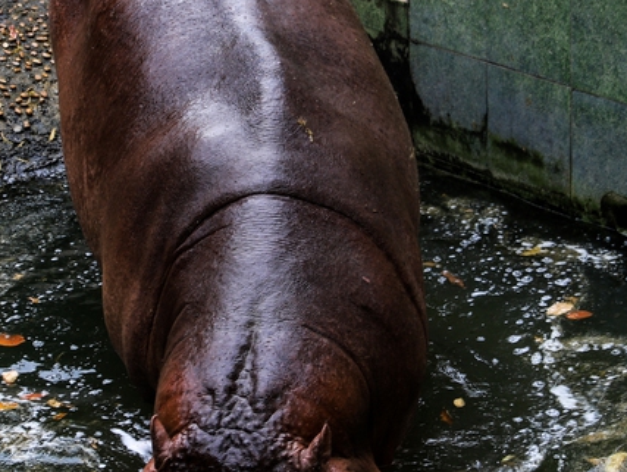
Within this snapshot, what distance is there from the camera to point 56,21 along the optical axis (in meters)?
6.12

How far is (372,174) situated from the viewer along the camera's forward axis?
4.93 metres

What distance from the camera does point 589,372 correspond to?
212 inches

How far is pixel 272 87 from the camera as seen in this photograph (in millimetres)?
4911

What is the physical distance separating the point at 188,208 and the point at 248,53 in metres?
0.65

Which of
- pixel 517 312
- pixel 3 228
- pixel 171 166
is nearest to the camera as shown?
pixel 171 166

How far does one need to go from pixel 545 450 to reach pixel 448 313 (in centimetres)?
117

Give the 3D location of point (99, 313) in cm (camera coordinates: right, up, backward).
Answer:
(-92, -33, -608)

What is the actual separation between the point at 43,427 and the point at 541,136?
2.95 metres

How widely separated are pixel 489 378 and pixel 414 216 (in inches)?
27.8

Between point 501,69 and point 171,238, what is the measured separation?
276 cm

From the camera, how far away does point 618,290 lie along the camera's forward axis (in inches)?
239

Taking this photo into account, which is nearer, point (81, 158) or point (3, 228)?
point (81, 158)

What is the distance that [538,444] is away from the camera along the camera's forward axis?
4929mm

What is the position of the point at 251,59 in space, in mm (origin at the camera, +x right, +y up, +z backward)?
(-215, 613, -5006)

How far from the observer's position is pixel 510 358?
5.56m

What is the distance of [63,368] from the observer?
5632 mm

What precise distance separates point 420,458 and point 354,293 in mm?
760

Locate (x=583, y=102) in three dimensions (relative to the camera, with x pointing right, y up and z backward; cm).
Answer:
(125, 61, -664)

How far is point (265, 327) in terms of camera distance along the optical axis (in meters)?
4.26

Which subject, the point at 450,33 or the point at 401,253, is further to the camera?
the point at 450,33

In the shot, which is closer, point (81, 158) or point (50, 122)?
point (81, 158)

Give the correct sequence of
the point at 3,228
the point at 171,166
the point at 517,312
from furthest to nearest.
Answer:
the point at 3,228 > the point at 517,312 > the point at 171,166
